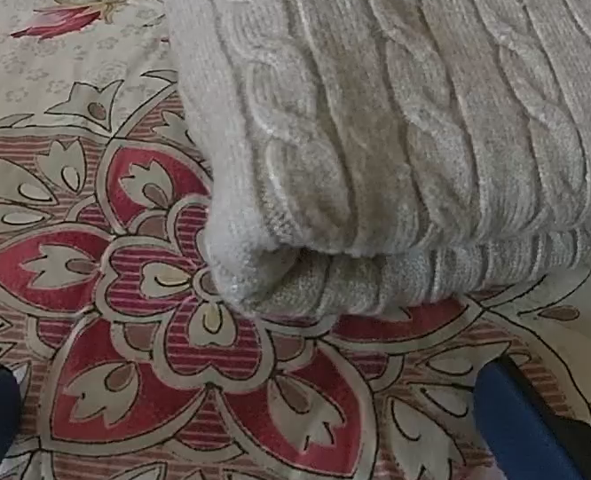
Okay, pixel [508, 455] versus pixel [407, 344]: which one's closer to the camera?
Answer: It's pixel [508, 455].
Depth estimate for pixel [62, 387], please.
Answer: 108 mm, roughly.
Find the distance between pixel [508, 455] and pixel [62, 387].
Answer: approx 93 mm
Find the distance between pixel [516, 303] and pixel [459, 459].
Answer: 42 mm
